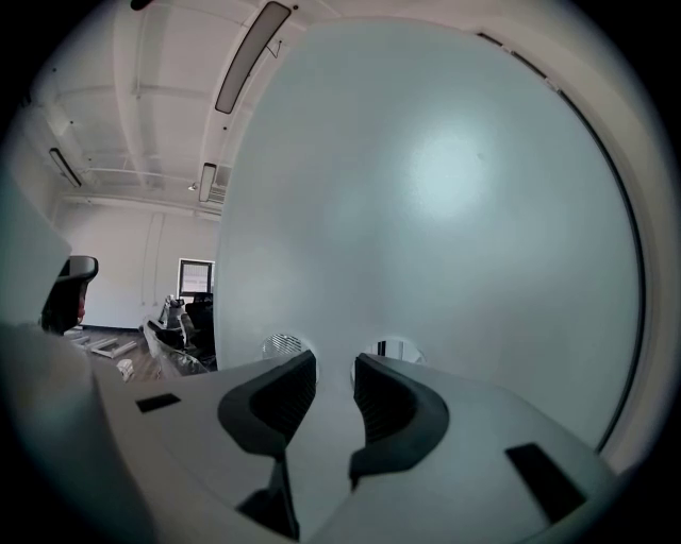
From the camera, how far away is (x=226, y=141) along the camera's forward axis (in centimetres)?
207.3

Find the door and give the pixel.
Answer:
[447,192]

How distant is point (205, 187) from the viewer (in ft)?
6.932

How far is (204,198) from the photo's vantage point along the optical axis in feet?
7.831
